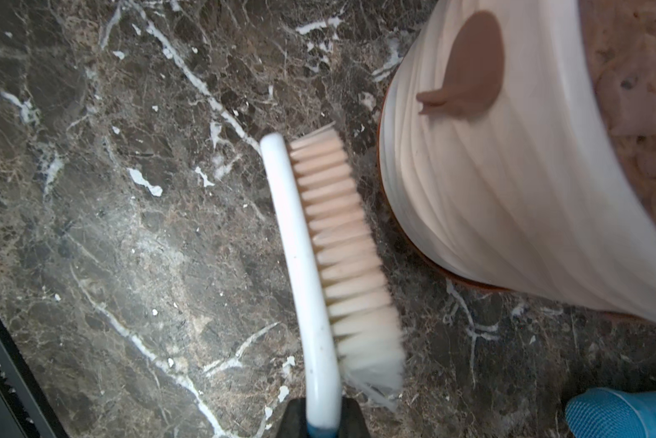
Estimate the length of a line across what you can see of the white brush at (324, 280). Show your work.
Physical span: about 2.9 cm
Edge pixels: (291, 286), (381, 271)
Apparent span = sqrt((381 - 291)^2 + (286 - 271)^2) = 91 px
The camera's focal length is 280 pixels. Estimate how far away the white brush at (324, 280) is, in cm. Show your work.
Distance from the camera = focal length * physical span / apparent span = 280 * 2.9 / 91 = 8.9 cm
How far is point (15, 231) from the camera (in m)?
0.212
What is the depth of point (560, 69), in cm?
7.2
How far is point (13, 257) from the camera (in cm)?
21.2
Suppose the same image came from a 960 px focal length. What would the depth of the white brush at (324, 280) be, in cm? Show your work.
Distance from the camera = focal length * physical span / apparent span = 960 * 2.9 / 91 = 30.6 cm
